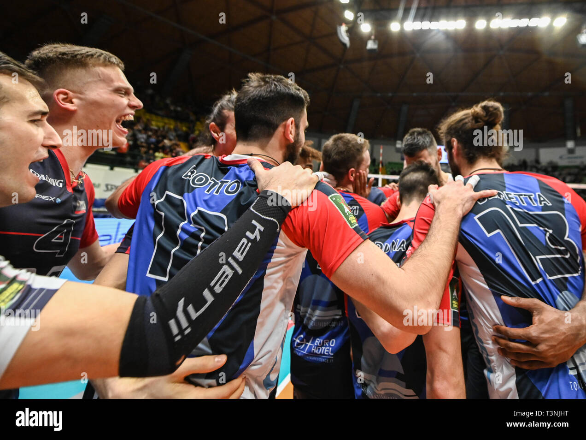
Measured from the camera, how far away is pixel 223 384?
124 centimetres

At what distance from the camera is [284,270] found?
1430 millimetres

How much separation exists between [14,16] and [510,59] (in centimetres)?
2058

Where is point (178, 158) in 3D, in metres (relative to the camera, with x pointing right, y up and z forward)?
(-0.61, 0.33, 1.70)

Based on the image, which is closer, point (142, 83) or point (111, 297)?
point (111, 297)

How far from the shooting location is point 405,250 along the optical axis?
2.06 m

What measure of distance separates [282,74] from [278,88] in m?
15.2

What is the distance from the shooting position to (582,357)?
1.63 m

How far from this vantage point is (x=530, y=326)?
5.03ft

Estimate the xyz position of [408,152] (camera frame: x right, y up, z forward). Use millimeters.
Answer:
(1383, 800, 3790)

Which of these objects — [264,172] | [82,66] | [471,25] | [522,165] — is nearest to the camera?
[264,172]

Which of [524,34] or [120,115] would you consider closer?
[120,115]

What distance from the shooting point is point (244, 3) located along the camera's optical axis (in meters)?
12.3

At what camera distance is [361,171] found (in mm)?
2914

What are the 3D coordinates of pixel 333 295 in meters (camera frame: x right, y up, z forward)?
(0.30, -0.56, 2.33)

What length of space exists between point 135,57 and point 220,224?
16206mm

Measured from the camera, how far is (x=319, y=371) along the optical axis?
2364mm

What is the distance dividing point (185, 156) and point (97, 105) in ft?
2.74

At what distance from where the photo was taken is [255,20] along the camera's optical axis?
43.0 feet

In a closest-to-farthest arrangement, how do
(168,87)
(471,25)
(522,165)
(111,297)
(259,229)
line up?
(111,297) < (259,229) < (471,25) < (168,87) < (522,165)

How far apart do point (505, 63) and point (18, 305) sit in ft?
64.2

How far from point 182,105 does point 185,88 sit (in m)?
0.93

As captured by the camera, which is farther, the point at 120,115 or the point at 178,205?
the point at 120,115
